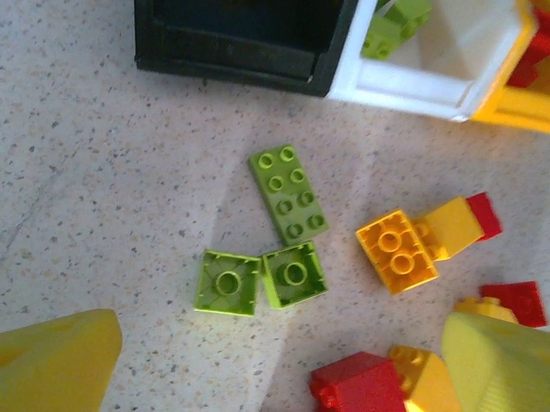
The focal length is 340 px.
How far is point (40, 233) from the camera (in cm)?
17.8
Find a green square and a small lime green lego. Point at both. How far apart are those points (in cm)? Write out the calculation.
Green square: at (228, 275), depth ≈ 18.4 cm
Small lime green lego: at (382, 39), depth ≈ 24.6 cm
Gap in the image plane ≈ 19.3 cm
Depth gap = 24.6 − 18.4 = 6.2 cm
Total distance = √(gap in the image plane² + depth gap²) = √(19.3² + 6.2²) = 20.3 cm
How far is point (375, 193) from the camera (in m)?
0.249
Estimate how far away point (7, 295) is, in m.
0.166
